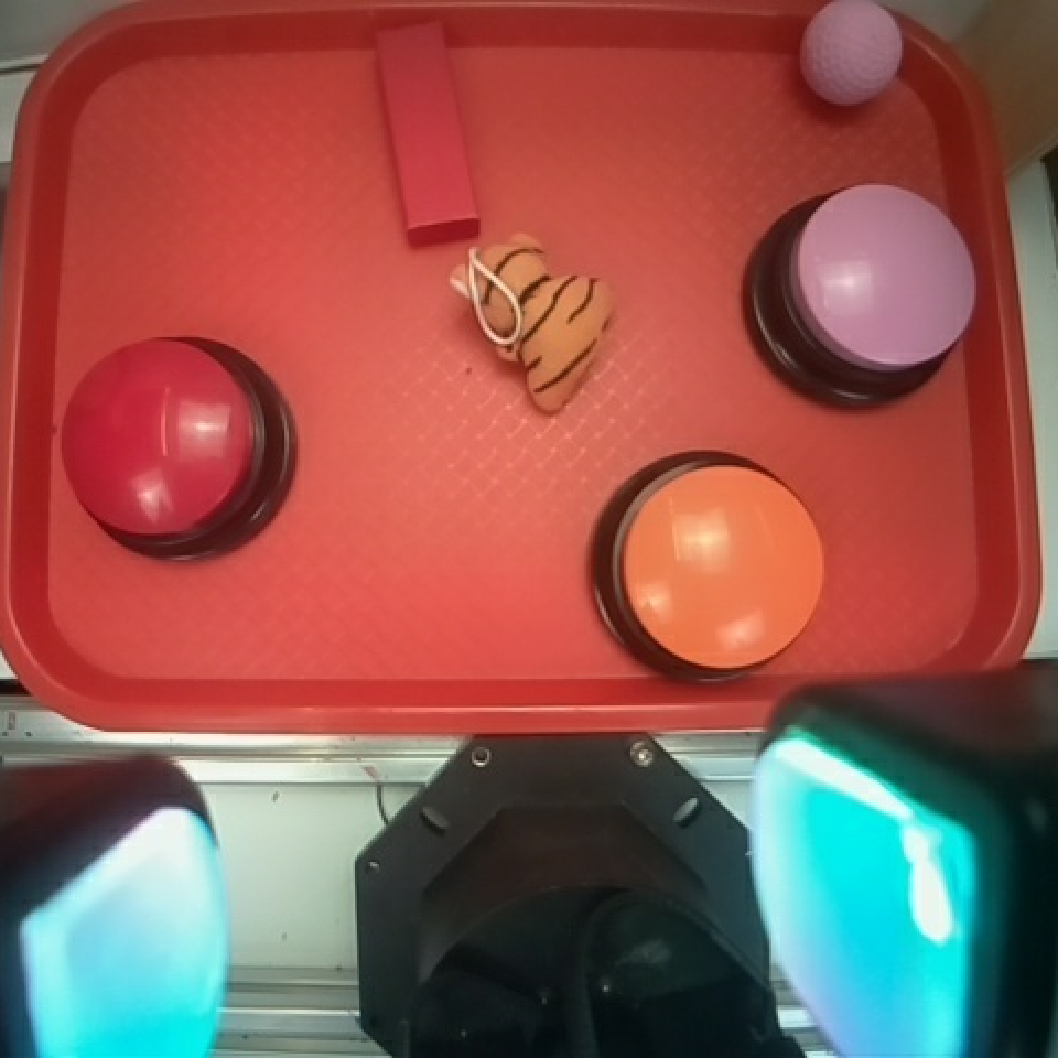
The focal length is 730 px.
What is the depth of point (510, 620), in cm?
28.6
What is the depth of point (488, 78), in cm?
29.6
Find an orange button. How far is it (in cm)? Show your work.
Position in the image: (721, 552)
Endpoints: (650, 494), (793, 638)
Apparent size = sqrt((793 - 650)^2 + (638 - 494)^2) = 203 px
True size: about 7.1 cm
Distance = focal length * true size / apparent size = 730 * 7.1 / 203 = 25.5 cm
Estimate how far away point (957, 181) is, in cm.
29.3
